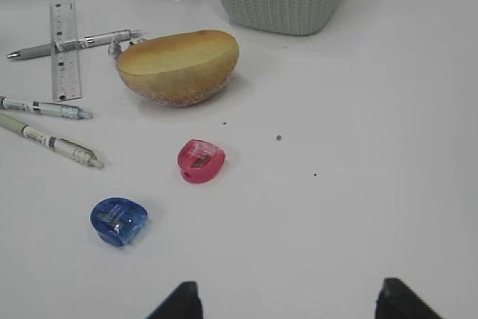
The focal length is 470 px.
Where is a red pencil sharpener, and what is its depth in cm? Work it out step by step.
Position in the image: (200, 158)
Edge pixels: (179, 152), (217, 171)
Apparent size = √((217 - 179)² + (171 - 152)²) = 42 px
Actual size ≈ 3.8 cm
Depth = focal length · actual size / apparent size = 470 · 3.8 / 42 = 42.5 cm
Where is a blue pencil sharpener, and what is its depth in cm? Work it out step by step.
Position in the image: (116, 217)
Edge pixels: (99, 203), (136, 234)
Apparent size = √((136 - 99)² + (234 - 203)²) = 48 px
Actual size ≈ 4.2 cm
Depth = focal length · actual size / apparent size = 470 · 4.2 / 48 = 41.1 cm
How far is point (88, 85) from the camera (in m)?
0.51
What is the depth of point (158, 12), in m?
0.59
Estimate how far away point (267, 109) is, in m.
0.48
